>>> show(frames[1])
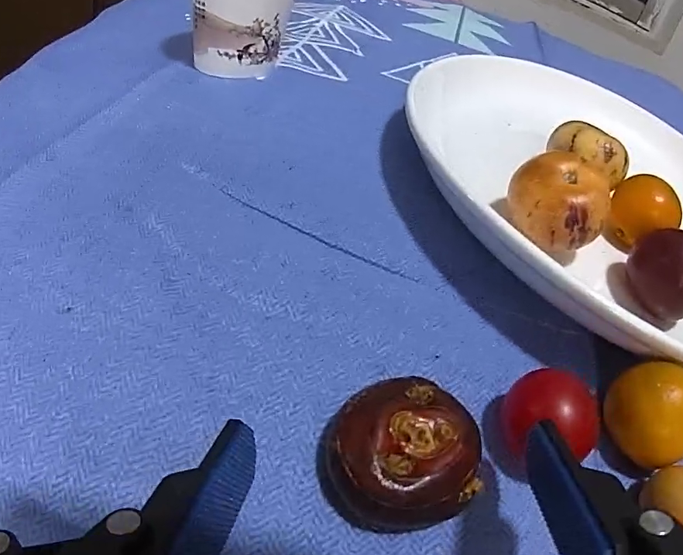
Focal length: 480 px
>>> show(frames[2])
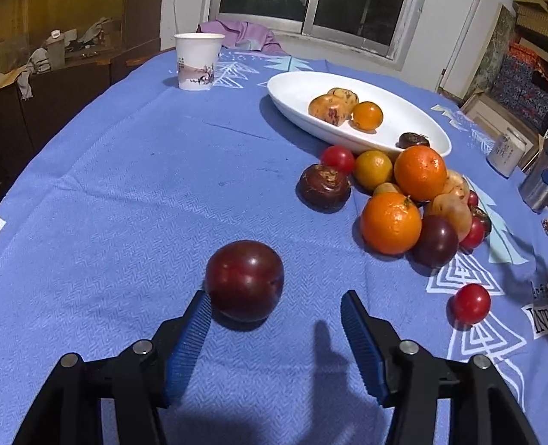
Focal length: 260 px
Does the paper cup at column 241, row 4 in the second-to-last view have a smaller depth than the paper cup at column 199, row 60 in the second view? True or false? True.
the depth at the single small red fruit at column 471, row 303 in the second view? Approx. 0.135 metres.
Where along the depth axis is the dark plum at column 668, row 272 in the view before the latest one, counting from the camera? Approx. 0.156 metres.
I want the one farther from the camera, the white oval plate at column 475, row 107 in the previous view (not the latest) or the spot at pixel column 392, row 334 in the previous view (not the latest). The white oval plate at column 475, row 107 in the previous view (not the latest).
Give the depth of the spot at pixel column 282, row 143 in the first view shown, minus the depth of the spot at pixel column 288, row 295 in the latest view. 0.074 metres.
